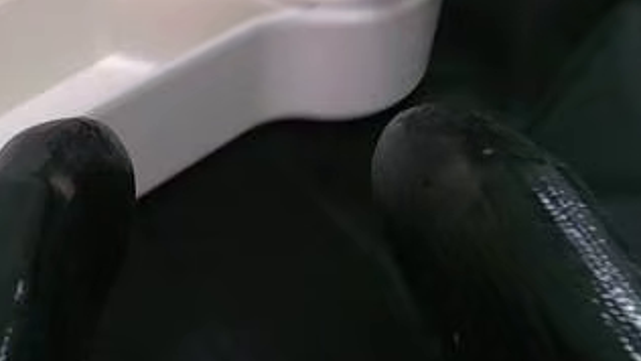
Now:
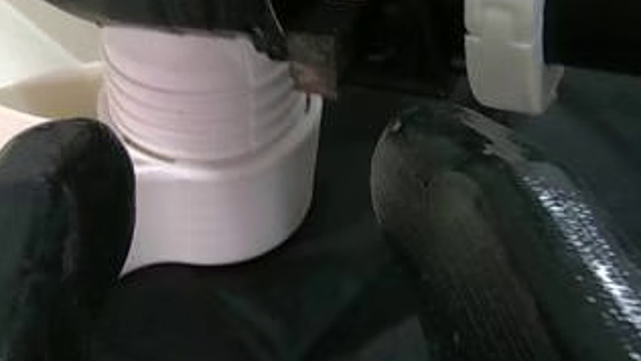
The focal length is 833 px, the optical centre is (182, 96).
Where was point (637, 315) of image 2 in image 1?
on the gripper
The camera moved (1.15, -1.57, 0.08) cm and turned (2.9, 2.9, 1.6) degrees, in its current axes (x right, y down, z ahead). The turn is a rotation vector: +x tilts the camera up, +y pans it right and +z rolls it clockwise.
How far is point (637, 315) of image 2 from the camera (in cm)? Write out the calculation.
Match in image 1: it moves with the camera, so can't triangulate
Estimated depth ~ 5.9 cm
